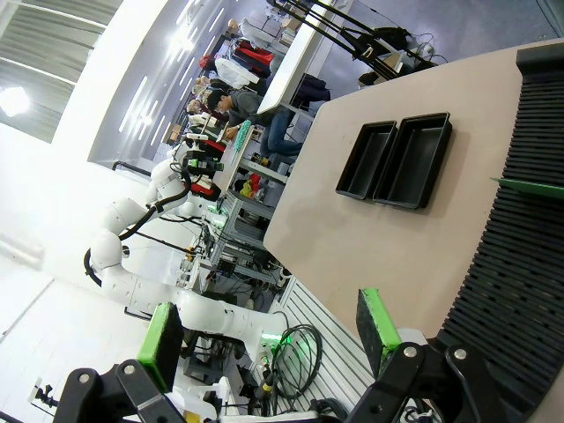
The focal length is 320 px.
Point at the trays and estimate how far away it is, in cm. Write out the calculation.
Pixel: (366, 159)
Endpoints: (352, 197), (382, 122)
Size in the image = √((382 − 352)² + (197 − 122)²) = 81 px
Physical size ≈ 19.3 cm
Distance from the camera = focal length × physical size ÷ size in the image = 320 × 19.3 ÷ 81 = 76.2 cm
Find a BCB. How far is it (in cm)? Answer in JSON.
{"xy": [529, 187], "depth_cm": 29.9}
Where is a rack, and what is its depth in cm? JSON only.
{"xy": [520, 282], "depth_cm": 29.7}
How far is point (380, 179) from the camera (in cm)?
63.0
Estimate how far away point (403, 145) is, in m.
0.618
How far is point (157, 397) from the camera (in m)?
0.077
